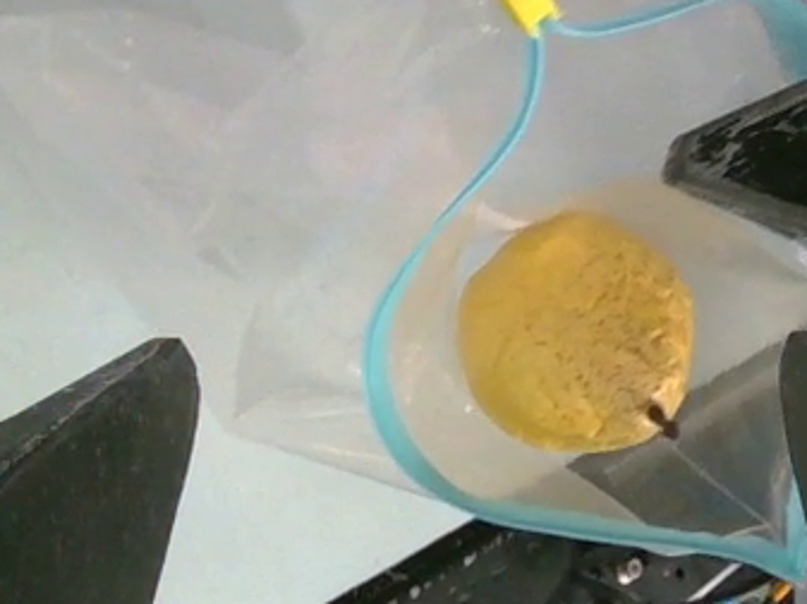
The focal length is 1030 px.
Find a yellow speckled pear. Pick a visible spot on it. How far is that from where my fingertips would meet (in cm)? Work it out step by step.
Where the fingertips would meet: at (484, 368), depth ≈ 14.9 cm
Yellow speckled pear: at (575, 300), depth ≈ 28.8 cm
Forward = object depth − fingertip depth = 28.8 − 14.9 = 13.9 cm
Right of the fingertips ≈ 2.4 cm
Down from the fingertips ≈ -0.1 cm
Total distance = √(forward² + right² + down²) = √(13.9² + 2.4² + (-0.1)²) = 14.1 cm
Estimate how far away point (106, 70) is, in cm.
42.8
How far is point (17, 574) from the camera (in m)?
0.094
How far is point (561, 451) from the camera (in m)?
0.287
